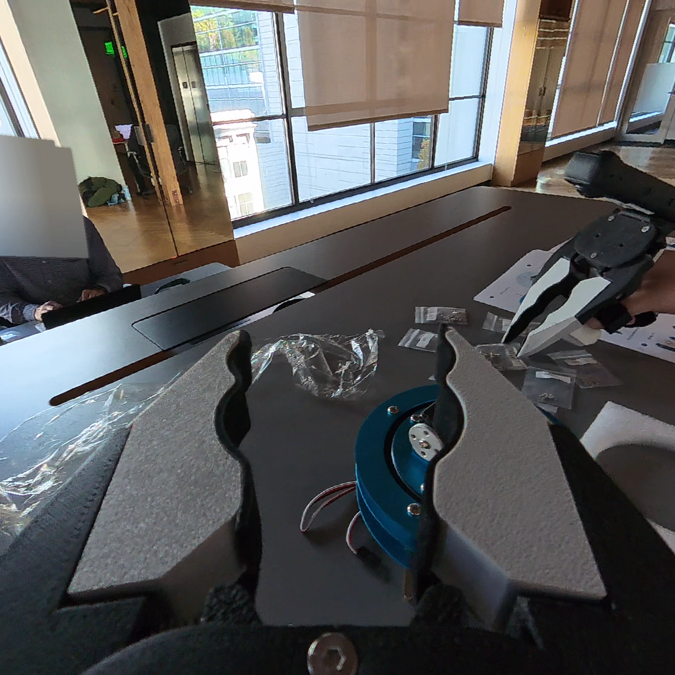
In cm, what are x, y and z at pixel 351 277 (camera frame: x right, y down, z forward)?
(2.4, -8.8, 65.6)

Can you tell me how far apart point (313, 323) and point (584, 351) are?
11.65 inches

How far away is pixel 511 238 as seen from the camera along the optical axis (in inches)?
29.26

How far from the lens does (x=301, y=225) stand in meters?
4.201

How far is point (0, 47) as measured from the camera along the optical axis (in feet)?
8.019

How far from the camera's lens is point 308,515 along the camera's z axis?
271 millimetres

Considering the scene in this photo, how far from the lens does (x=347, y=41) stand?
160.40 inches

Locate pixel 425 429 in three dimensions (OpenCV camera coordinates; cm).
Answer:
(4.2, 4.5, 19.6)

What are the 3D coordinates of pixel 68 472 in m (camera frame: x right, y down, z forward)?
(-0.197, 0.101, 0.306)

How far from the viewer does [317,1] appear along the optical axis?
12.247 feet

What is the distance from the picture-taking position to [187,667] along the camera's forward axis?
4.7 centimetres

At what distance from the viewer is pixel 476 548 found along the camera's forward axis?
0.063 metres

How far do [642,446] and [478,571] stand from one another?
32.8cm

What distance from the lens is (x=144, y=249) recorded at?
287.8cm
